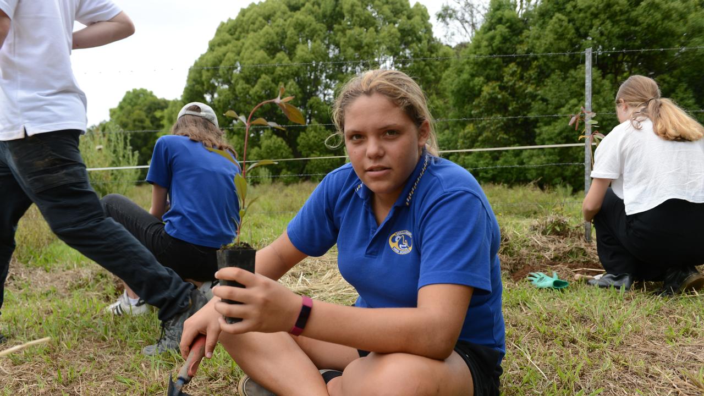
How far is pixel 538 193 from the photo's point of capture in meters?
7.09

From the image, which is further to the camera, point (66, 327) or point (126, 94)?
point (126, 94)

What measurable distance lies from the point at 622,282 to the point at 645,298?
21 cm

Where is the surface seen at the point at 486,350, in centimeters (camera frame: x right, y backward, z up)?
(38, -145, -43)

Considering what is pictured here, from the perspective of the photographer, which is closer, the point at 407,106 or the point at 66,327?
the point at 407,106

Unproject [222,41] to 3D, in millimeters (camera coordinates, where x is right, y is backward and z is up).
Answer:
(-3890, -15227, 4700)

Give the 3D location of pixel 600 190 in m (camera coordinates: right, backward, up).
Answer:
(1.42, -2.91, 0.04)

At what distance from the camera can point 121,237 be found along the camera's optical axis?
212 centimetres

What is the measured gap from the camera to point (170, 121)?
53.6ft

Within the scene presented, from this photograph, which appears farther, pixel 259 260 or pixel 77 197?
pixel 77 197

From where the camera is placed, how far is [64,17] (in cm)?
217

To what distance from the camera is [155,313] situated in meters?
2.64

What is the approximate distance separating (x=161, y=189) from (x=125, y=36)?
783 millimetres

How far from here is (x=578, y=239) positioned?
3.90 m

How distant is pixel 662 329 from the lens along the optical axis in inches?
87.7

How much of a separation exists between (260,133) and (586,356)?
36.5ft

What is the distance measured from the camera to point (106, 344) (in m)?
2.39

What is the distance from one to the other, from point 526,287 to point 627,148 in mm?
959

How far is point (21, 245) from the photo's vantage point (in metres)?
4.35

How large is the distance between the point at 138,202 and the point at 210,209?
6.64 m

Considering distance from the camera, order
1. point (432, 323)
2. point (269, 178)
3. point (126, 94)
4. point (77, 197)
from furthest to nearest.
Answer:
1. point (126, 94)
2. point (269, 178)
3. point (77, 197)
4. point (432, 323)

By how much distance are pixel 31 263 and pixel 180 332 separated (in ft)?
8.92

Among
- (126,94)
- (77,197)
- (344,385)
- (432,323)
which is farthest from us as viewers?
(126,94)
